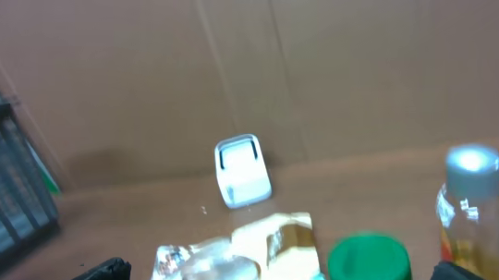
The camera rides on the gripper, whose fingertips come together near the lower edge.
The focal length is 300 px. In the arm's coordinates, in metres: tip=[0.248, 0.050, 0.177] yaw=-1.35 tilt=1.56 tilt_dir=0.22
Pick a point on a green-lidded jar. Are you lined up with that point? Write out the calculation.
Green-lidded jar: pixel (367, 273)
Going straight down, the gripper lands: below the image
Error right in the image ≈ 0.034 m
Error up in the image ≈ 0.102 m
Image right, in the arm's axes = (cos(yaw), sin(yaw)) = (cos(-1.35), sin(-1.35)) = (0.219, -0.976)
Image up, in the arm's axes = (-sin(yaw), cos(yaw)) = (0.976, 0.219)
Move = error right × image right + error up × image up = 0.034 × (0.219, -0.976) + 0.102 × (0.976, 0.219) = (0.107, -0.011) m
Target = tip + move = (0.248, 0.050) + (0.107, -0.011) = (0.355, 0.039) m
Length of the move = √(0.107² + (-0.011)²) = 0.108 m
Lined up (within 0.02 m)? 0.108 ≥ 0.02, so no
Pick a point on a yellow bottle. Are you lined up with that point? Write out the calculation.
Yellow bottle: pixel (473, 217)
Going straight down, the gripper lands: below the image
Error right in the image ≈ 0.106 m
Error up in the image ≈ 0.091 m
Image right, in the arm's axes = (cos(yaw), sin(yaw)) = (cos(-1.35), sin(-1.35)) = (0.219, -0.976)
Image up, in the arm's axes = (-sin(yaw), cos(yaw)) = (0.976, 0.219)
Move = error right × image right + error up × image up = 0.106 × (0.219, -0.976) + 0.091 × (0.976, 0.219) = (0.112, -0.084) m
Target = tip + move = (0.248, 0.050) + (0.112, -0.084) = (0.360, -0.034) m
Length of the move = √(0.112² + (-0.084)²) = 0.140 m
Lined up (within 0.02 m)? 0.140 ≥ 0.02, so no
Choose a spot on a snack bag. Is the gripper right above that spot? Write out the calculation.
Snack bag: pixel (226, 268)
Going straight down, the gripper lands: below the image
Error right in the image ≈ -0.118 m
Error up in the image ≈ 0.200 m
Image right, in the arm's axes = (cos(yaw), sin(yaw)) = (cos(-1.35), sin(-1.35)) = (0.219, -0.976)
Image up, in the arm's axes = (-sin(yaw), cos(yaw)) = (0.976, 0.219)
Move = error right × image right + error up × image up = -0.118 × (0.219, -0.976) + 0.200 × (0.976, 0.219) = (0.169, 0.159) m
Target = tip + move = (0.248, 0.050) + (0.169, 0.159) = (0.417, 0.209) m
Length of the move = √(0.169² + 0.159²) = 0.232 m
Lined up (within 0.02 m)? 0.232 ≥ 0.02, so no
